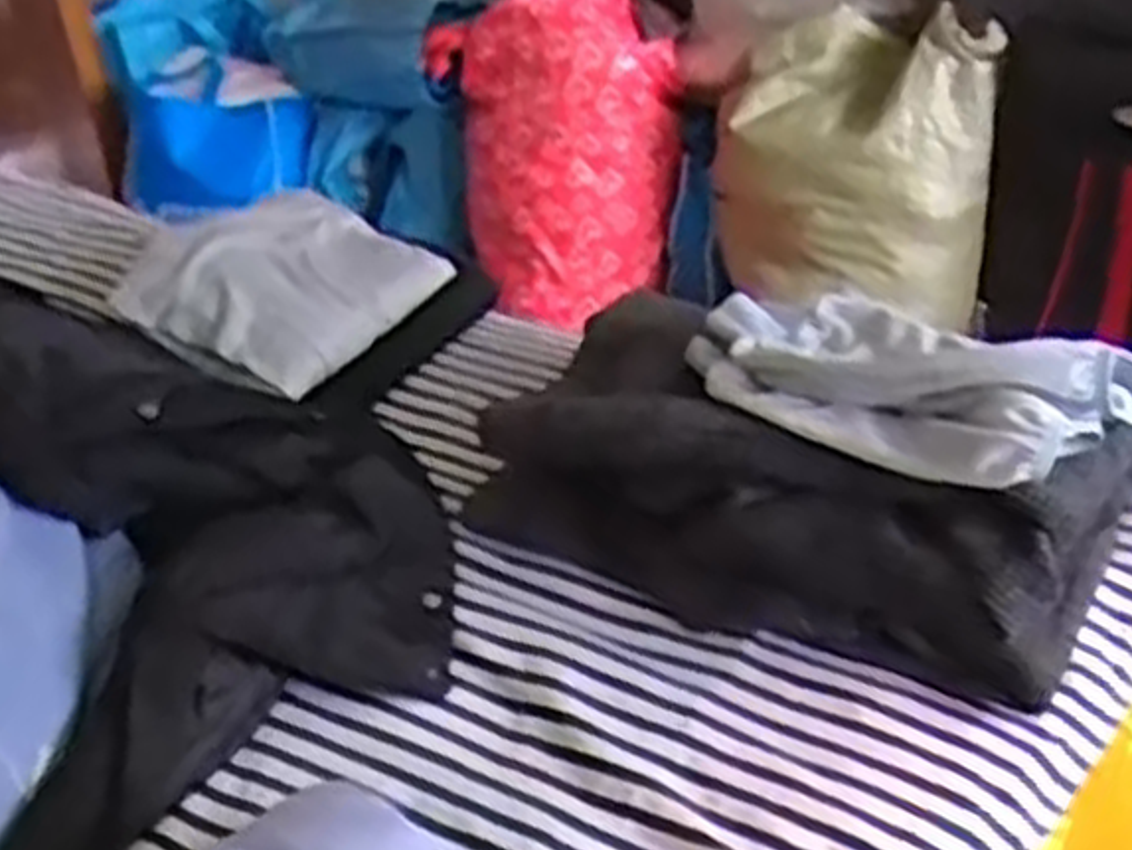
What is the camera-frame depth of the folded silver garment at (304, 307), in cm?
111.6
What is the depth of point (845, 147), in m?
1.659
